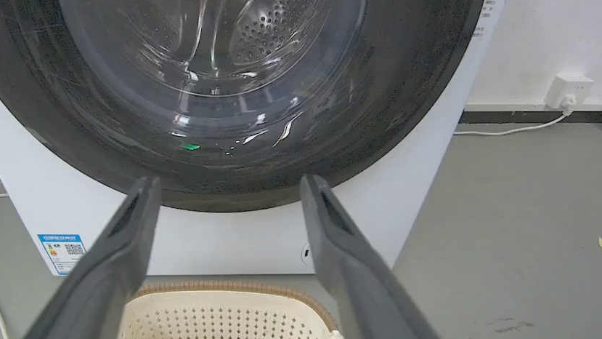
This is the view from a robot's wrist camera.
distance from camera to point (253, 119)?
Approximately 43.4 centimetres

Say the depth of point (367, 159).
Approximately 42.4 centimetres

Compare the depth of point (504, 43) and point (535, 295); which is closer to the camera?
Point (535, 295)

